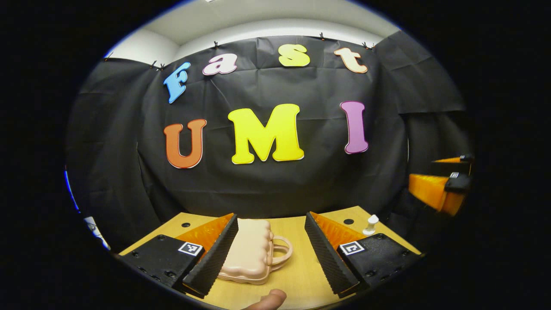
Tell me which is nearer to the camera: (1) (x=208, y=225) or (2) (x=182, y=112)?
(1) (x=208, y=225)

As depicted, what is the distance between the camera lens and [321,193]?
0.655 meters

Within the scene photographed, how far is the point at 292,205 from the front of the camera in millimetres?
663

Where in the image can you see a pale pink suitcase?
(252, 254)

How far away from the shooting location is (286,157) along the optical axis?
2.096 ft

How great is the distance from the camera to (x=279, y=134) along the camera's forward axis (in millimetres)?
631

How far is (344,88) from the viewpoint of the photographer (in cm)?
60.0

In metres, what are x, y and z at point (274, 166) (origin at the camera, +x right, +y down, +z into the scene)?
(-0.002, 0.057, 0.645)

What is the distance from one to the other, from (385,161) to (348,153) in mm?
272

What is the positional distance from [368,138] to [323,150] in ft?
0.944

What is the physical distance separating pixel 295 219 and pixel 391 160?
66.7 centimetres

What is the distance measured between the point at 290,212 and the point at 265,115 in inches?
22.85

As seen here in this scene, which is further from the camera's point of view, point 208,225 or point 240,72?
point 240,72

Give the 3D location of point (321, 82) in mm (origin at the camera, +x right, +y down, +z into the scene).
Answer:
(252, -449, 603)

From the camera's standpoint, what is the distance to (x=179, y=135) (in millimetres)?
636

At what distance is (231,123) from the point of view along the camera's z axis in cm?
62.9

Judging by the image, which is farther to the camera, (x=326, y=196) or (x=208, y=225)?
(x=326, y=196)

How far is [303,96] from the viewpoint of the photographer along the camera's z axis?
61.4 centimetres

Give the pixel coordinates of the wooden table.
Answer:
(297, 275)
